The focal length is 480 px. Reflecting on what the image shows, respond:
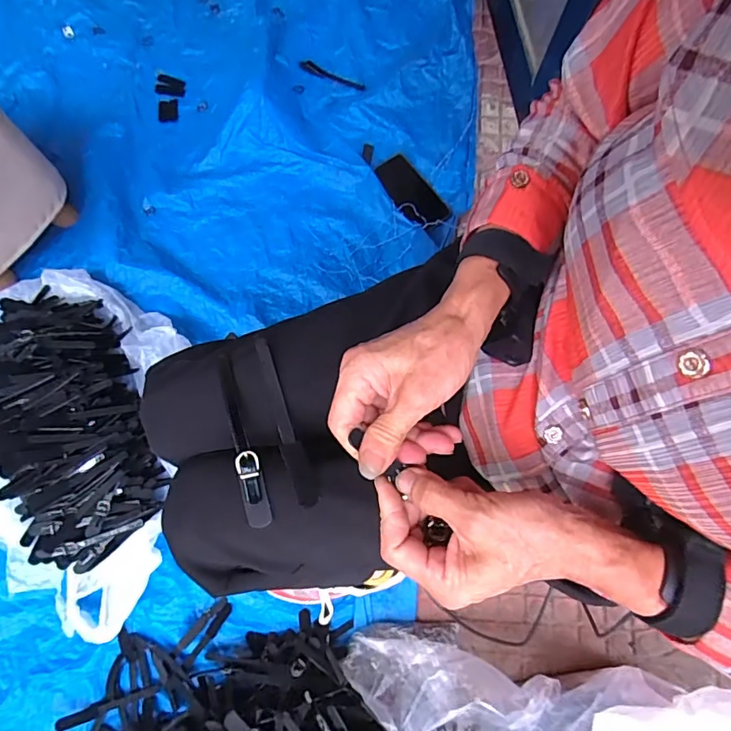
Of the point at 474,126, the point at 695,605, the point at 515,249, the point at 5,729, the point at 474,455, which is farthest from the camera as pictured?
the point at 474,126

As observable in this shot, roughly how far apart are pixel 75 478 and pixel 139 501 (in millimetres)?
93

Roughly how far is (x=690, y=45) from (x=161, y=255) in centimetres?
84.8

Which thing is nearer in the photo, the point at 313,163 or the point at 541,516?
the point at 541,516

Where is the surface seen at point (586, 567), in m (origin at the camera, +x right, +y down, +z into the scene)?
(0.118, 0.108, 0.257)

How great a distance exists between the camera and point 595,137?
0.32m

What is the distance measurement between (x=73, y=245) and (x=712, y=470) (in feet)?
3.20

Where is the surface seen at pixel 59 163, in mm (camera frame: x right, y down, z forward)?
(-570, -376, 897)

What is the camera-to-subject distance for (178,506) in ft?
1.26

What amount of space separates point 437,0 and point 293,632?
47.74 inches

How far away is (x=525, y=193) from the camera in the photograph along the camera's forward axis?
0.32 meters

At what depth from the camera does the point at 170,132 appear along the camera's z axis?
0.95m

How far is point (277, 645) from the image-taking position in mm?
736

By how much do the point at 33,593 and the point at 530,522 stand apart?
0.83m

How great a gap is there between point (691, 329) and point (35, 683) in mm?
947

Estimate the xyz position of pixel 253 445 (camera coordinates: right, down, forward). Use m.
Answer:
(-0.097, 0.069, 0.413)

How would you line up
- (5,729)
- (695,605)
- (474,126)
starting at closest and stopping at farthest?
(695,605), (5,729), (474,126)

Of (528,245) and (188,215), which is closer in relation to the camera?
(528,245)

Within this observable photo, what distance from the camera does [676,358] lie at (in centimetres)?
21.2

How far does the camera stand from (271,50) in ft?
3.11

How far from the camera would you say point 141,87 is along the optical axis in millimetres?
957

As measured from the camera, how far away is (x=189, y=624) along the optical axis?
73.3cm
